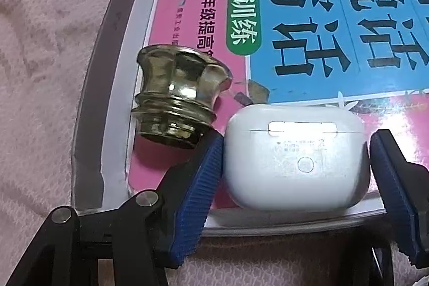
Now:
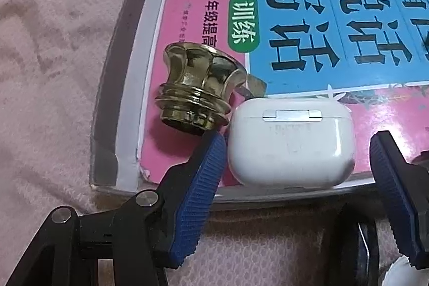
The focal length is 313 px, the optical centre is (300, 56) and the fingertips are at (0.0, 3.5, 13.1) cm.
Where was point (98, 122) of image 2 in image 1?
[79, 135]
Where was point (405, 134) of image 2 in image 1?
[423, 147]
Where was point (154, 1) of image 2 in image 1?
out of view
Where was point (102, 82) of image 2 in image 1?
[85, 89]
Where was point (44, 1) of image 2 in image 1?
out of view
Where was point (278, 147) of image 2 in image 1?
[282, 165]
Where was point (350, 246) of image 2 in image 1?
[362, 267]
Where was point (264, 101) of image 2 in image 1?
[267, 110]
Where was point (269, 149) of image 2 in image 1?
[272, 166]
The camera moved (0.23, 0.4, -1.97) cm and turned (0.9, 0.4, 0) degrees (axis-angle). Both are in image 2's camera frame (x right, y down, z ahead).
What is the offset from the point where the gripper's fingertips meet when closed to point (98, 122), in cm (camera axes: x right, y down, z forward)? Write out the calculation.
Same point in image 1: (79, 135)
Lens distortion: too large to triangulate
Depth ≈ 12.0 cm
Right of the camera ≈ -9.3 cm
Down from the camera ≈ 3.1 cm
From the fingertips = (right, down, depth) − fingertips = (-9.3, 3.1, 12.0) − (0.0, 3.5, 13.1) = (-9.3, -0.4, -1.1) cm
Between the fingers? no
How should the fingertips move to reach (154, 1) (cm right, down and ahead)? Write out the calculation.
Same point in image 1: out of view, so can't triangulate
Depth ≈ 19.8 cm
Right of the camera ≈ -10.2 cm
Down from the camera ≈ -3.8 cm
From the fingertips = (right, down, depth) − fingertips = (-10.2, -3.8, 19.8) − (0.0, 3.5, 13.1) = (-10.2, -7.3, 6.7) cm
Between the fingers? no
